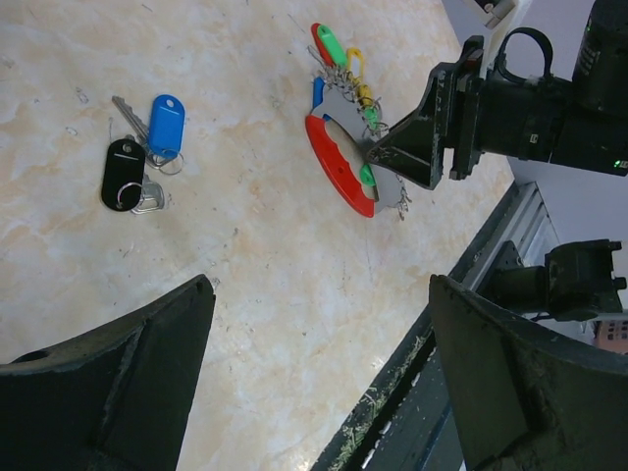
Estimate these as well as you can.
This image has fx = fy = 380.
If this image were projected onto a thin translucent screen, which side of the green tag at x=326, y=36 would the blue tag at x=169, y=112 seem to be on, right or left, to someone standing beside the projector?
Left.
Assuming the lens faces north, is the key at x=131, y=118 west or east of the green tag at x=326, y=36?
West.
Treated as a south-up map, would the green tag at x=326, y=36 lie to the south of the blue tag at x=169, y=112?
Yes.
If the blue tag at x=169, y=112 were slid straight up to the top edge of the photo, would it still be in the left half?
Yes.
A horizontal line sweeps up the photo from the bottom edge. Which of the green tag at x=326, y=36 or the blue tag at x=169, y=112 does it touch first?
The blue tag.
